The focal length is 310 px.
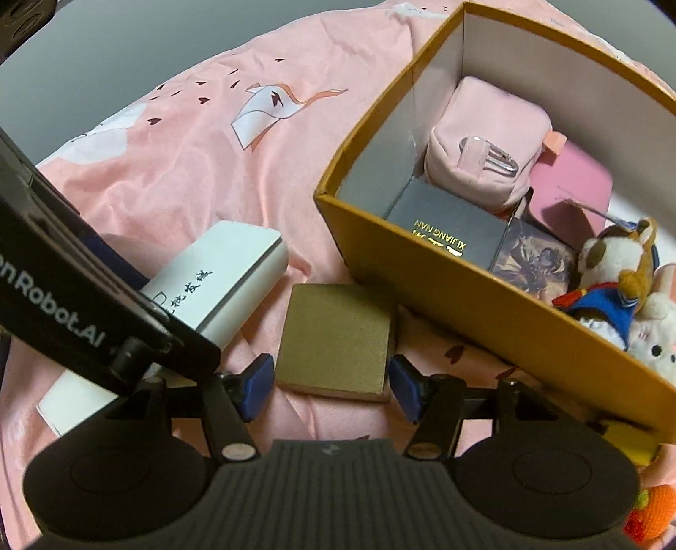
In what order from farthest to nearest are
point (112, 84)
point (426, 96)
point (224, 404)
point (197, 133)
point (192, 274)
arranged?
point (112, 84)
point (197, 133)
point (426, 96)
point (192, 274)
point (224, 404)

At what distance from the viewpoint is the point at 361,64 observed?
286 mm

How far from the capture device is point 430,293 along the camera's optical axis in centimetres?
14.4

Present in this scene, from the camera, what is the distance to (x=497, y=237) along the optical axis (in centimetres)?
17.7

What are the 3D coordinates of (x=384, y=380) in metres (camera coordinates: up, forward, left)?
(-0.047, 0.146, -0.025)

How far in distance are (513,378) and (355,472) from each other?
0.163 m

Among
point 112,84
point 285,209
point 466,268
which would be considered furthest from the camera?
point 112,84

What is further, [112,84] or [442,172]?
[112,84]

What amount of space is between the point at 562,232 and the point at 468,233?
78 mm

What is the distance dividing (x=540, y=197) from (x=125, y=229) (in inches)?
12.00

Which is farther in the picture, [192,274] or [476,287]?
[192,274]

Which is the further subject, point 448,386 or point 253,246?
point 253,246

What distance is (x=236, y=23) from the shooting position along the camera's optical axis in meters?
0.816

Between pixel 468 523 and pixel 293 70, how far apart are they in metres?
0.397

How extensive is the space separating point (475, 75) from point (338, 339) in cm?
24.4

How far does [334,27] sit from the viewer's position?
350mm

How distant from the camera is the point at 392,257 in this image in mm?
132

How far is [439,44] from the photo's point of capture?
152 mm

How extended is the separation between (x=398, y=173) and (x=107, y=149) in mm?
252

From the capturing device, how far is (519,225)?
7.26 inches

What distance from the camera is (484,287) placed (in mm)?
104

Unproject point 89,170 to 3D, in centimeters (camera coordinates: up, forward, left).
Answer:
(9.5, 19.3, 20.2)

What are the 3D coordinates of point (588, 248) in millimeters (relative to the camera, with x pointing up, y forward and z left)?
(22, 146, -158)
